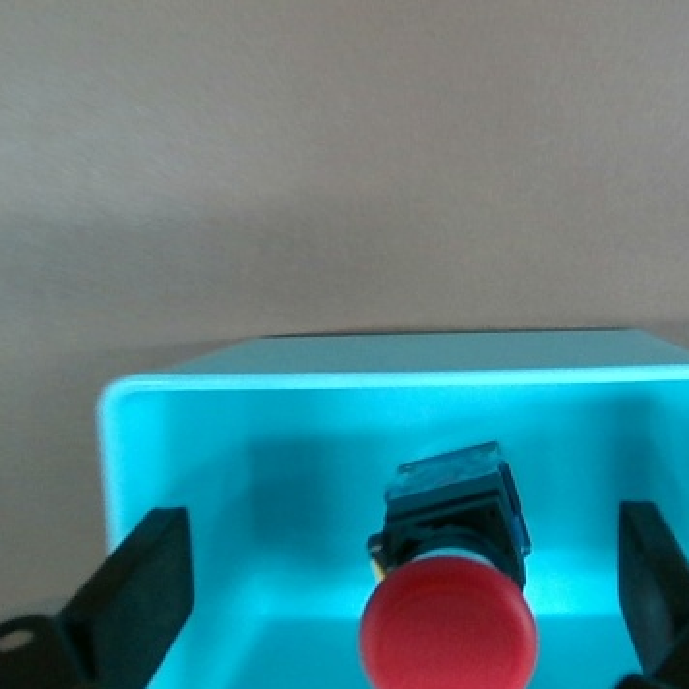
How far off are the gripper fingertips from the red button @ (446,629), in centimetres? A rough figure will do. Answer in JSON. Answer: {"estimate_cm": 2}
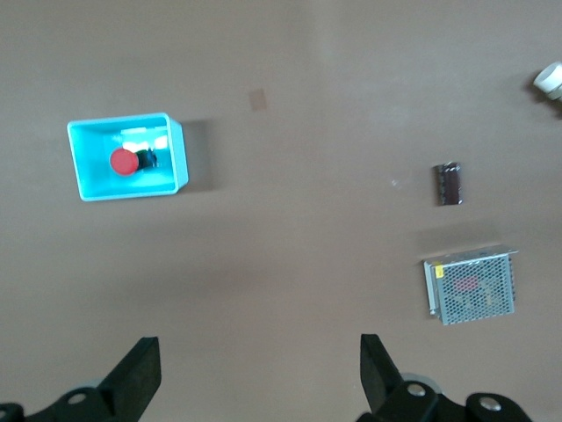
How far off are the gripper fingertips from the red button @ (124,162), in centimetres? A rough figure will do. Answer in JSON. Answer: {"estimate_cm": 39}
